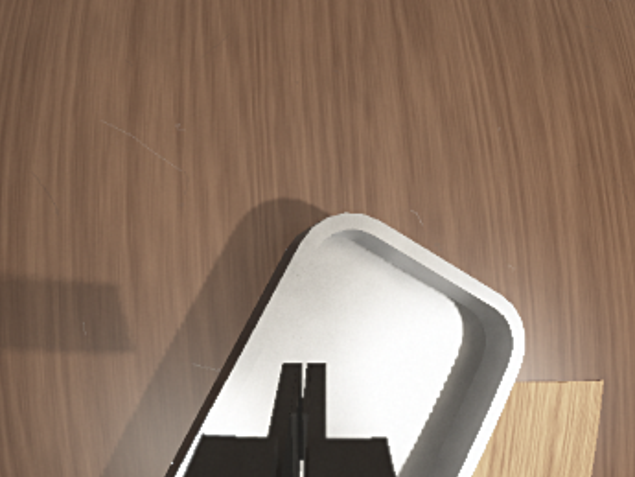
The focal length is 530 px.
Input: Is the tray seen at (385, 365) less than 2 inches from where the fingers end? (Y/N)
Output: N
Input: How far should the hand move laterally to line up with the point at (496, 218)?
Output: Right: 3.5 inches
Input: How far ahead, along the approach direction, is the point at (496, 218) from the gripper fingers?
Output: 4.4 inches
